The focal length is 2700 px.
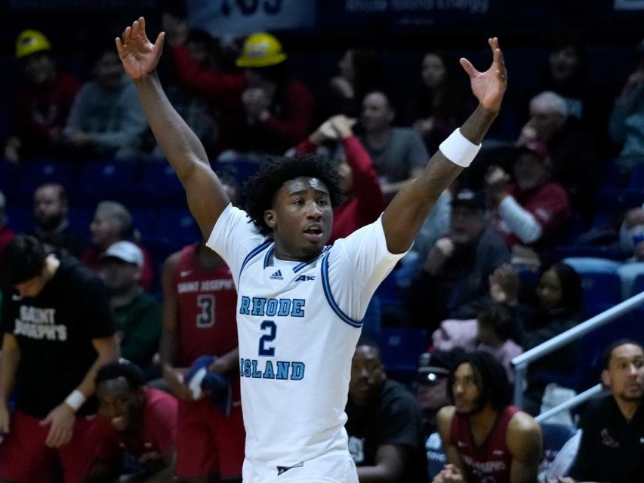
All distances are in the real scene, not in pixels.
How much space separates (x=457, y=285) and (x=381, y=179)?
1.84 meters

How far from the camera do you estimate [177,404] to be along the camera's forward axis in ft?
45.8

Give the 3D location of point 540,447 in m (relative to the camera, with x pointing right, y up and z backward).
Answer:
(0.98, -0.92, -12.11)

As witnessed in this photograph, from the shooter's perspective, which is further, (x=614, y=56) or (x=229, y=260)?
(x=614, y=56)

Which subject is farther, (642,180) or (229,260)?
(642,180)

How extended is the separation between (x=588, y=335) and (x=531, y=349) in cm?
64

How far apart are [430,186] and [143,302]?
8.75 meters

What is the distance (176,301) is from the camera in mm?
12865

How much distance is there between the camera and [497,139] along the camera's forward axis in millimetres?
19130

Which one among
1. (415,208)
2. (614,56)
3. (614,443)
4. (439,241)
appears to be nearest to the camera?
(415,208)

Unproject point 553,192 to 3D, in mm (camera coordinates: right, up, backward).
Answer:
(1415, 297, -16506)

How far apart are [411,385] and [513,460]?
3620mm

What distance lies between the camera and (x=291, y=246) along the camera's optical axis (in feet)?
27.1

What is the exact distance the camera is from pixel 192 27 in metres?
21.9

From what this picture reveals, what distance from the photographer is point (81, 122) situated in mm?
21571

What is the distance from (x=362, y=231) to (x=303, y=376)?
1.63ft

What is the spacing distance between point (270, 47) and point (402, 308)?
12.7 ft

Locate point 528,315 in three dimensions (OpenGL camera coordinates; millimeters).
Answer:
(1156, -417, -15153)

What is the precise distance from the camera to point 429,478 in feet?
43.3

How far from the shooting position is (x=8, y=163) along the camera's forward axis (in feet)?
72.1

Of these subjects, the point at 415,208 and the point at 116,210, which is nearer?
the point at 415,208

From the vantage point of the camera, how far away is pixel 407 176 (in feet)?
57.7

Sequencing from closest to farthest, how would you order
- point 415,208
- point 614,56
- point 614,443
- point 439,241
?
point 415,208
point 614,443
point 439,241
point 614,56
